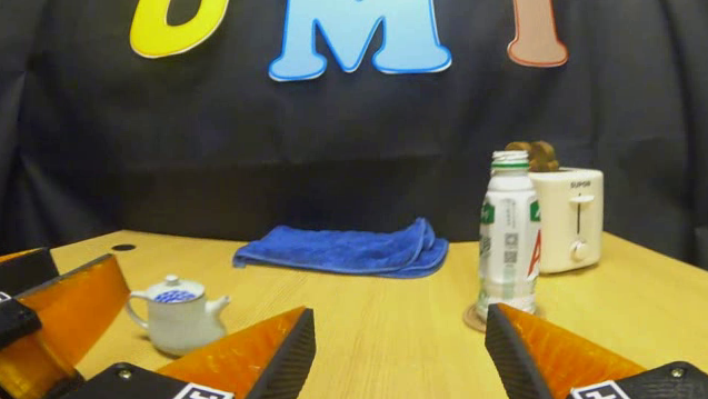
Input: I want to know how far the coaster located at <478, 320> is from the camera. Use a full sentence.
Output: From the lens, the coaster located at <478, 320> is about 353 mm away.
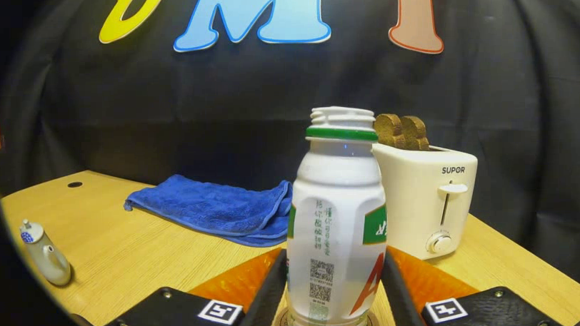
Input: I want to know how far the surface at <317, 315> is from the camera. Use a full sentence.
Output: From the lens, the surface at <317, 315> is about 109 mm away.
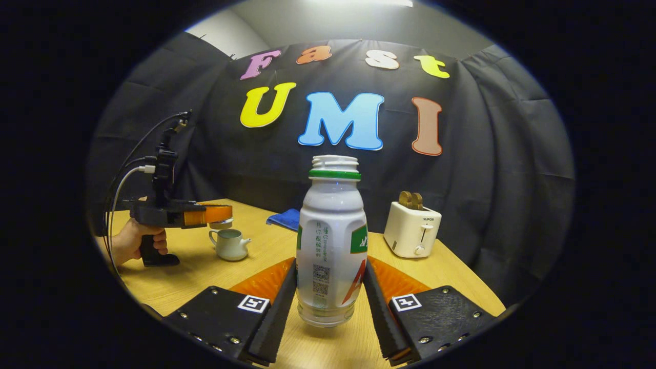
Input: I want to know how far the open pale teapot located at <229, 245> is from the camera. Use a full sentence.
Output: From the lens, the open pale teapot located at <229, 245> is about 274 mm away.
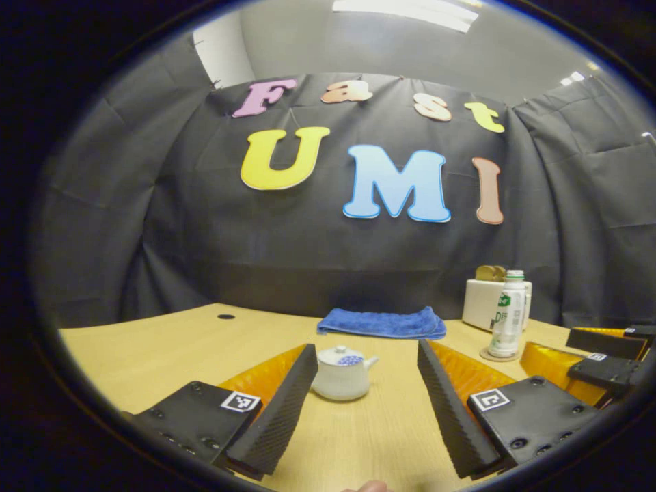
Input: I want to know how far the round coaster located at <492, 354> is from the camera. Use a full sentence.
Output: From the lens, the round coaster located at <492, 354> is about 310 mm away.
